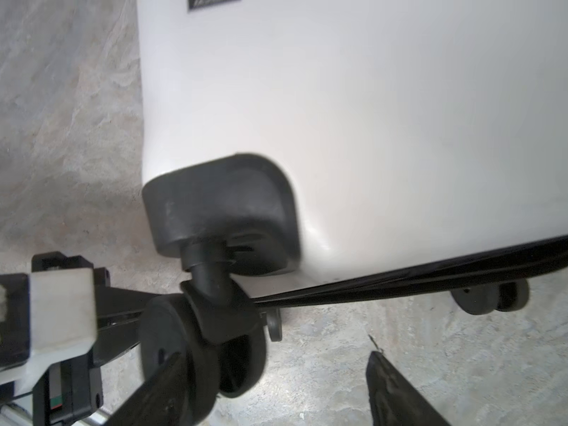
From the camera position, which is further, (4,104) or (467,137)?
(4,104)

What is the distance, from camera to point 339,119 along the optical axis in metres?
0.109

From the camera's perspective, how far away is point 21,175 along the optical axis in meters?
0.361

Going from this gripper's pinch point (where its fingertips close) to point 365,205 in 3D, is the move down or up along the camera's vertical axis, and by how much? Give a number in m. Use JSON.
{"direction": "up", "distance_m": 0.059}

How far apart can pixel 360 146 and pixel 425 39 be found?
0.177 feet

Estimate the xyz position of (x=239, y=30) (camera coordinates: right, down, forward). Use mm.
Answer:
(-22, -82, 121)

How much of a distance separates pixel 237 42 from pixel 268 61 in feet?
0.062

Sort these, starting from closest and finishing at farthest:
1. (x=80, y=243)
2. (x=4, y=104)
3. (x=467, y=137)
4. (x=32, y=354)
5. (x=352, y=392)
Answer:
1. (x=32, y=354)
2. (x=467, y=137)
3. (x=352, y=392)
4. (x=80, y=243)
5. (x=4, y=104)

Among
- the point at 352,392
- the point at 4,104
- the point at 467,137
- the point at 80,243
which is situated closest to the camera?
the point at 467,137

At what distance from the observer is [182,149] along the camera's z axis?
0.354 feet

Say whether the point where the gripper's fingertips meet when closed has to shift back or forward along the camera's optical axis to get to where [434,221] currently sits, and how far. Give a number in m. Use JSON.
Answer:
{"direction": "forward", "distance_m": 0.017}

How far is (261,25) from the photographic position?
0.120m

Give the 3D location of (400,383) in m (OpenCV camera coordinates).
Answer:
(0.036, 0.049, 0.073)

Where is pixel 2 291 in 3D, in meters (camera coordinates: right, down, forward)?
(-0.106, 0.027, 0.082)

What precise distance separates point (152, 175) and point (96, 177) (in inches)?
13.30

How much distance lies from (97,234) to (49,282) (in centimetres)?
30.1

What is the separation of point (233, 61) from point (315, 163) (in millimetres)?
62

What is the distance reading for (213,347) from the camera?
9.2cm

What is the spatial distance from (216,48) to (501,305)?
35.2cm

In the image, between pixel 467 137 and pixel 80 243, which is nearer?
pixel 467 137

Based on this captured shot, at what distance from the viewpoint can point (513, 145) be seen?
0.362 feet

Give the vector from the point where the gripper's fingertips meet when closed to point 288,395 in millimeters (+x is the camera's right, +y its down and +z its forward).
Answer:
(12, 156, 193)

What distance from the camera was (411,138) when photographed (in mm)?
109

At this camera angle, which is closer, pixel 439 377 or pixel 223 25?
pixel 223 25

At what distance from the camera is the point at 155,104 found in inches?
4.64

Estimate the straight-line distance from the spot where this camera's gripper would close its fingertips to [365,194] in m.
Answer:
0.077

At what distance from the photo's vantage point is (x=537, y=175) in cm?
10.9
